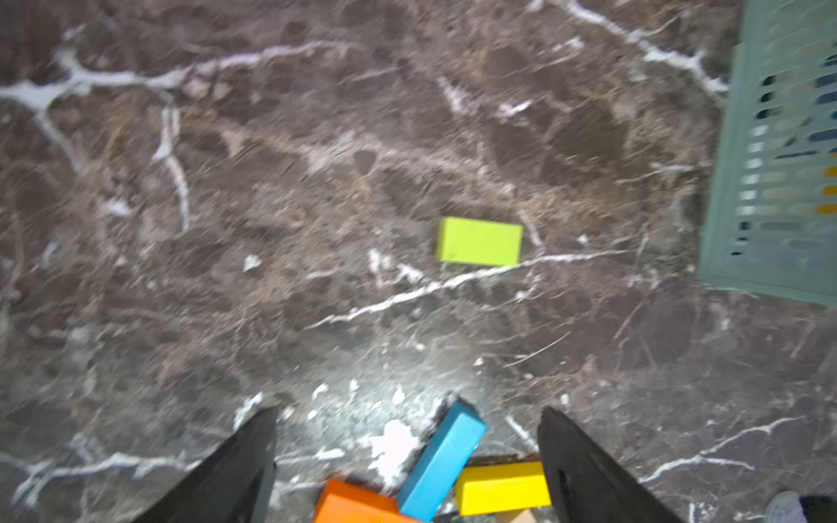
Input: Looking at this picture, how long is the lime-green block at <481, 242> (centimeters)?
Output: 6.4 centimeters
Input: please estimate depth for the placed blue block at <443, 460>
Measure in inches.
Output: 9.4 inches
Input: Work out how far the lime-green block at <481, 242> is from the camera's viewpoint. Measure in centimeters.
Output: 21.7 centimeters
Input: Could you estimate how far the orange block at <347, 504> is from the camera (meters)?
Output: 0.227 meters
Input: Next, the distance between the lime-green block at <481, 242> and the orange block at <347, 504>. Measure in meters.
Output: 0.215 meters
